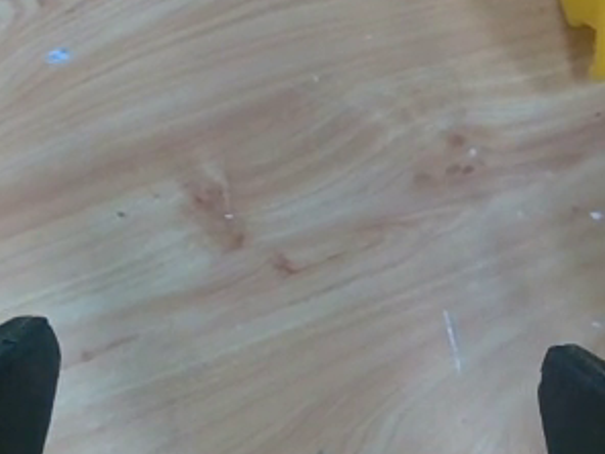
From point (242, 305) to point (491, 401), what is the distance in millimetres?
96

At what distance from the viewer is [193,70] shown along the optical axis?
320 mm

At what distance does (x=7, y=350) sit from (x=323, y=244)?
18.8 centimetres

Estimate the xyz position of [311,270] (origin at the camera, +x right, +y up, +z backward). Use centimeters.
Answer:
(0.3, -1.6, -31.6)

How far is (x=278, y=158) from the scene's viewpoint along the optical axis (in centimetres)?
31.9

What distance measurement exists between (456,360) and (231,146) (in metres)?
0.111

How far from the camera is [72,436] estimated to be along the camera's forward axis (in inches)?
11.95

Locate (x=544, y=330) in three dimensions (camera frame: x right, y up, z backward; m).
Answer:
(0.087, -0.037, -0.320)

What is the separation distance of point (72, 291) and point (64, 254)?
0.044 ft

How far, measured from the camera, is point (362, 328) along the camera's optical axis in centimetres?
31.5

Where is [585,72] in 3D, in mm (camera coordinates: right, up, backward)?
(105, 57, -331)

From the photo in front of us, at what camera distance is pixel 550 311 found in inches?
12.65

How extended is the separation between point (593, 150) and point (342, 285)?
0.106 metres

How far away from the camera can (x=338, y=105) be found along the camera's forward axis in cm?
32.3

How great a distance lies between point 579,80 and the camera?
1.085ft

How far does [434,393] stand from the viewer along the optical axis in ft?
1.034

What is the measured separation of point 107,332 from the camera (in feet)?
1.011

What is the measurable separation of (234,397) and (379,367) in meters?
0.053
